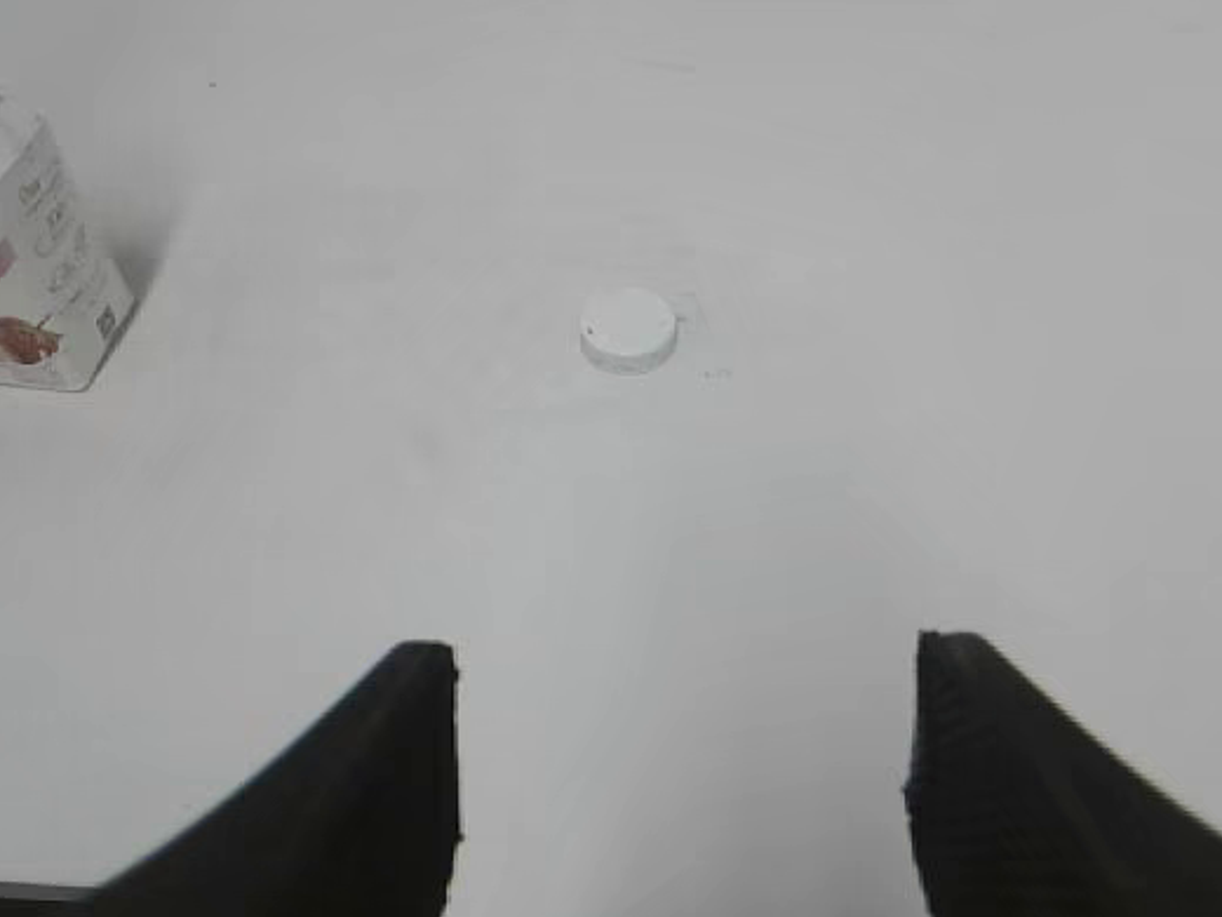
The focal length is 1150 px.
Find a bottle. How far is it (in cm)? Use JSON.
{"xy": [19, 250], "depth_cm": 39.5}
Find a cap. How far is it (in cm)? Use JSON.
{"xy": [630, 332], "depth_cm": 45.7}
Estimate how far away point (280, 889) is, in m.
0.075
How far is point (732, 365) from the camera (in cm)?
46.1
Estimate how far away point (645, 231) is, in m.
0.508
